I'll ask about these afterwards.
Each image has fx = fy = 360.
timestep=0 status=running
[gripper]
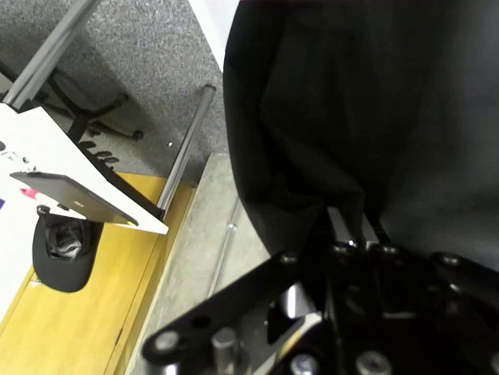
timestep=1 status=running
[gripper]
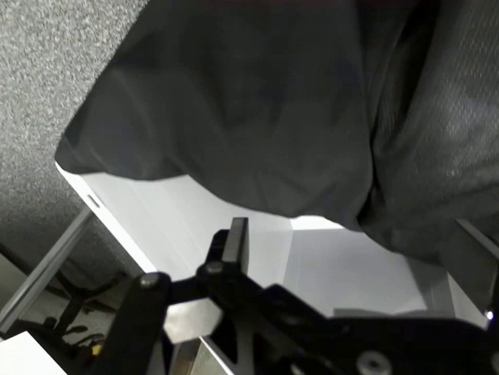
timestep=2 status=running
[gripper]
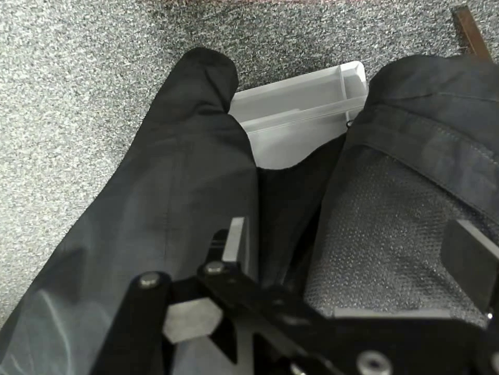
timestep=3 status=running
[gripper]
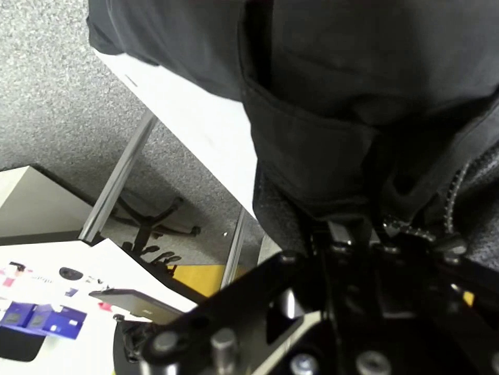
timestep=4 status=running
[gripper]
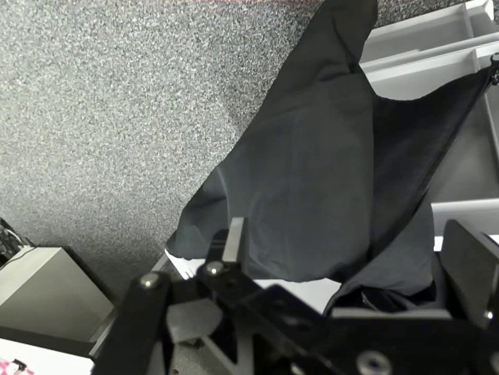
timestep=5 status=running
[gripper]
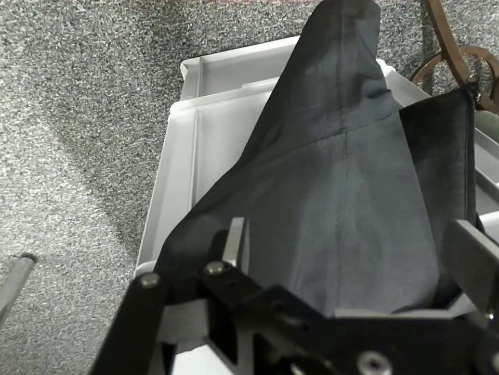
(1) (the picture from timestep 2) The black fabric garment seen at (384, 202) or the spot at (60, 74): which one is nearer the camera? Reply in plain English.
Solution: The black fabric garment seen at (384, 202) is closer to the camera.
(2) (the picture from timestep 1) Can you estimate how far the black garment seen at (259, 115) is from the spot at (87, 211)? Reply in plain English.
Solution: roughly 3.5 feet
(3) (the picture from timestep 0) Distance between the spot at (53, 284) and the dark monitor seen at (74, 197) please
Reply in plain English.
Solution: That's roughly 3.7 feet.
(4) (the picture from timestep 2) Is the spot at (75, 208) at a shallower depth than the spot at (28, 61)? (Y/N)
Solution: N
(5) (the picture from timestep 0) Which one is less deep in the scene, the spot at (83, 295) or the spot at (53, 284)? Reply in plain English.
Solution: Going with the spot at (53, 284).
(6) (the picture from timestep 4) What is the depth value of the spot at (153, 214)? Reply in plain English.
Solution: About 5.6 feet.
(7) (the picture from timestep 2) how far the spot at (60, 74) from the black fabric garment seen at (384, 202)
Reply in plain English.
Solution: I'd say 3.3 feet.
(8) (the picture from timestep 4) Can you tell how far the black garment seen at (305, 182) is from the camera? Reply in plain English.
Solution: I'd estimate 1.0 feet.
